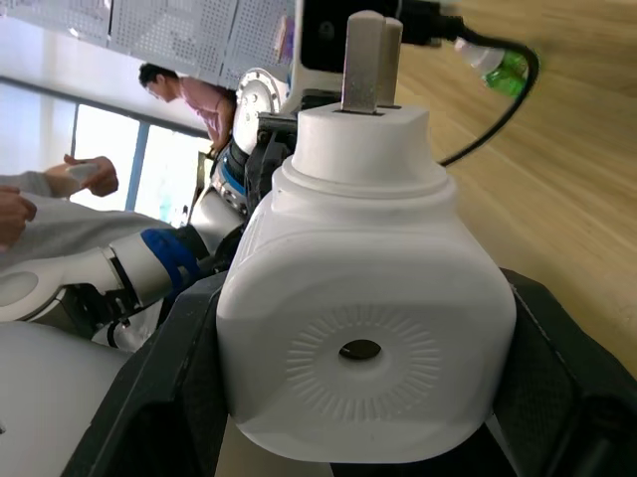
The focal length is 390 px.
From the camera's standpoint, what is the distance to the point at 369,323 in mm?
72

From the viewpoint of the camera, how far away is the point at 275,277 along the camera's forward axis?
6.6cm

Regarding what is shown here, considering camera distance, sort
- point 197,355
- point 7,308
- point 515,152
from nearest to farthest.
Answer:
point 197,355, point 7,308, point 515,152

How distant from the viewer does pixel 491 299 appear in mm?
69

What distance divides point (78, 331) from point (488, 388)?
0.303m

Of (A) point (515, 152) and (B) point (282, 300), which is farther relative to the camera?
(A) point (515, 152)

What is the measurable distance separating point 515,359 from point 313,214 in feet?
0.159

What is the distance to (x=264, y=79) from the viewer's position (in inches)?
11.93

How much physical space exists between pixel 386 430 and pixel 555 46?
1.281 ft

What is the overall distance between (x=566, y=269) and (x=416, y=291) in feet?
0.943

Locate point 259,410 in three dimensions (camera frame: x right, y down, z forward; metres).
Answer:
(-0.012, 0.036, 0.080)

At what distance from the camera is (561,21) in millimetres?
344

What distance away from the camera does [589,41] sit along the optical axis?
0.316 metres

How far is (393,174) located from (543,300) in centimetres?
3.9

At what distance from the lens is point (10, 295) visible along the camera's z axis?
27.3 cm

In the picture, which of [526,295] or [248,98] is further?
[248,98]

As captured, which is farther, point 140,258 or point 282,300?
point 140,258

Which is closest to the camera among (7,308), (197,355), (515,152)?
(197,355)

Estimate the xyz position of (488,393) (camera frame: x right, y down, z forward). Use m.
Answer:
(0.034, 0.032, 0.078)

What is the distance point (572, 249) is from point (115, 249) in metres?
0.367

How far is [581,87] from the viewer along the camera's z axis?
0.314 m

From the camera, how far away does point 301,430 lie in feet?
0.271

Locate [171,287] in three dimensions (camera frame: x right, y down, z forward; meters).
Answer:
(-0.128, 0.044, 0.334)
